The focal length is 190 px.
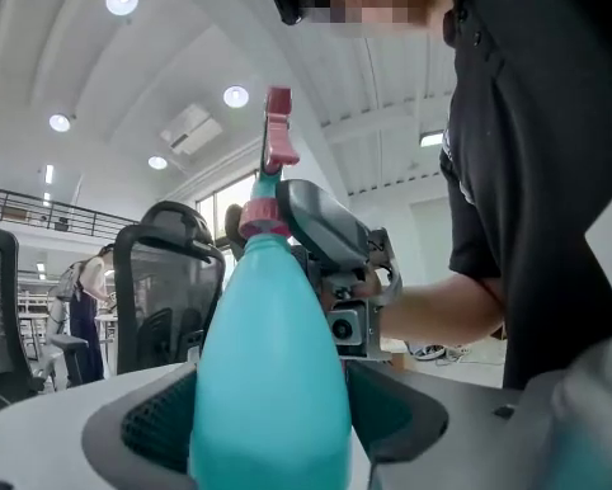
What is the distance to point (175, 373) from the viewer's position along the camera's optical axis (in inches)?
2.63

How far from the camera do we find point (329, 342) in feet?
0.303

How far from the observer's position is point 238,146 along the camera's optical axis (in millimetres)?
4694

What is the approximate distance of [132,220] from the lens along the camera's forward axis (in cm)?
435.6

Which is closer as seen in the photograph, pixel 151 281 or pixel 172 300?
pixel 151 281

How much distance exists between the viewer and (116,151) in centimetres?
358.4

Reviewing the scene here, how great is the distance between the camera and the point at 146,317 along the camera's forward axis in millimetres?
406

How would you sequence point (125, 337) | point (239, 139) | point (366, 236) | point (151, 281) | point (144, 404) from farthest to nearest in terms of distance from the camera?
point (239, 139) → point (151, 281) → point (125, 337) → point (366, 236) → point (144, 404)

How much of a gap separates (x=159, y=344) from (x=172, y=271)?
249 mm

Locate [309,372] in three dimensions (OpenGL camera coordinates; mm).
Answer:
(3, -55, -73)

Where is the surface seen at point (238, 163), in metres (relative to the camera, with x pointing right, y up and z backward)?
(-1.798, 2.315, -4.934)

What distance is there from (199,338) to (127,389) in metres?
0.629

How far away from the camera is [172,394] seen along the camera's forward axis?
0.185 feet

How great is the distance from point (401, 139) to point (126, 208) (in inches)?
265.21

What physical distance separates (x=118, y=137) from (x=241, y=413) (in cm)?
648.8

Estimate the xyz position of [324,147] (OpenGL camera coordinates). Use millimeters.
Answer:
(239, 1149, -2209)

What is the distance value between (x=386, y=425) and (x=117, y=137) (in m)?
6.565

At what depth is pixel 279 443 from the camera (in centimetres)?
5.4

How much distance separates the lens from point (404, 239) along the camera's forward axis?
3581mm

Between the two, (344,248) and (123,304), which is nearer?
(344,248)

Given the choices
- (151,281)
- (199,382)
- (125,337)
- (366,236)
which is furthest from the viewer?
(151,281)

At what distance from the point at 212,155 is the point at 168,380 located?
244.17 inches

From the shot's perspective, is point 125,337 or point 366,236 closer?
point 366,236
